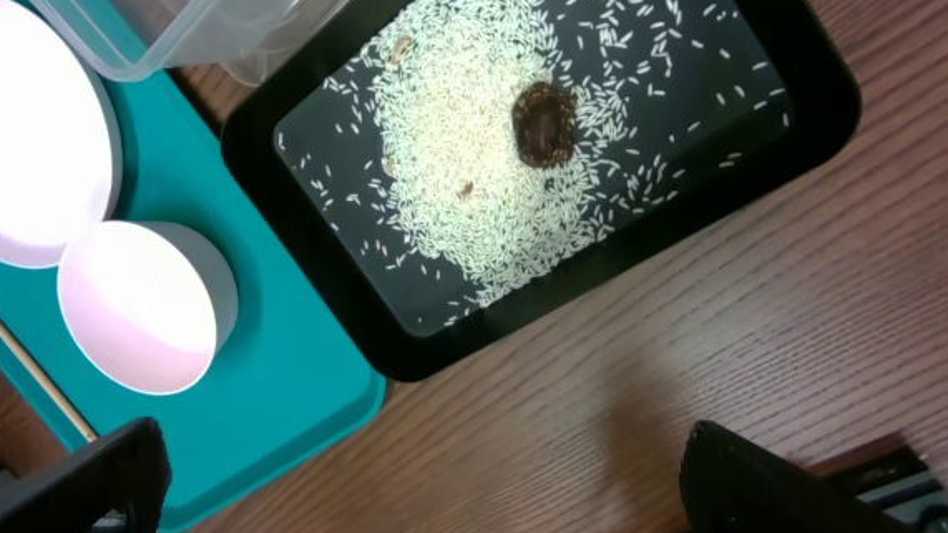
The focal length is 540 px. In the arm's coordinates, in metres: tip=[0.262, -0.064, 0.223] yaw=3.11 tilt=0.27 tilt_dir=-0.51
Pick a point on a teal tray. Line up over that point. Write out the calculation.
Teal tray: pixel (288, 392)
Where the gripper would land: (519, 195)
Error right in the image ≈ -0.157 m
Error up in the image ≈ -0.156 m
Image right, in the arm's axes = (cos(yaw), sin(yaw)) = (cos(3.11), sin(3.11)) = (-1.000, 0.032)
Image up, in the arm's axes = (-sin(yaw), cos(yaw)) = (-0.032, -1.000)
Move = error right × image right + error up × image up = -0.157 × (-1.000, 0.032) + (-0.156) × (-0.032, -1.000) = (0.162, 0.151) m
Goal = tip + move = (0.262, -0.064) + (0.162, 0.151) = (0.424, 0.087) m
Distance to move = √(0.162² + 0.151²) = 0.221 m
Lined up before moving (within 0.02 m)? 0.221 ≥ 0.02, so no
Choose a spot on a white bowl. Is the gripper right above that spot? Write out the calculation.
White bowl: pixel (148, 294)
Where the gripper would land: (519, 195)
Error right in the image ≈ -0.258 m
Error up in the image ≈ -0.087 m
Image right, in the arm's axes = (cos(yaw), sin(yaw)) = (cos(3.11), sin(3.11)) = (-1.000, 0.032)
Image up, in the arm's axes = (-sin(yaw), cos(yaw)) = (-0.032, -1.000)
Move = error right × image right + error up × image up = -0.258 × (-1.000, 0.032) + (-0.087) × (-0.032, -1.000) = (0.261, 0.079) m
Goal = tip + move = (0.262, -0.064) + (0.261, 0.079) = (0.523, 0.015) m
Distance to move = √(0.261² + 0.079²) = 0.273 m
Lined up (within 0.02 m)? 0.273 ≥ 0.02, so no
